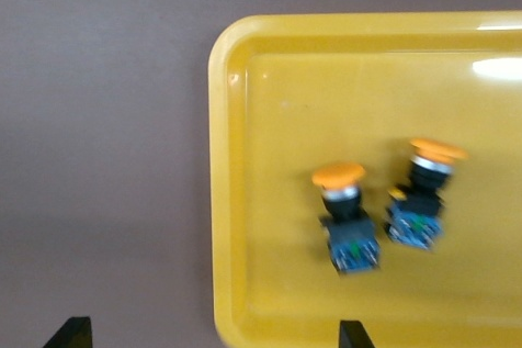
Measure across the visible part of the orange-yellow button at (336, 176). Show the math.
Real size: about 3.7 cm
Edges: (313, 176), (363, 176)
Size in pixels = 363 - 313 = 50 px
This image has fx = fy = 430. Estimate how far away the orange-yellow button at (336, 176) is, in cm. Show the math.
Depth = focal length * real size / size in pixels = 430 * 3.7 / 50 = 31.8 cm
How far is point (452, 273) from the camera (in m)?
0.346
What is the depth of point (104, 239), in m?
0.367
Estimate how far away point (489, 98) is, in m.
0.317
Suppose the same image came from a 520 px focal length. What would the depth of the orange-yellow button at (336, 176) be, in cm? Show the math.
Depth = focal length * real size / size in pixels = 520 * 3.7 / 50 = 38.5 cm
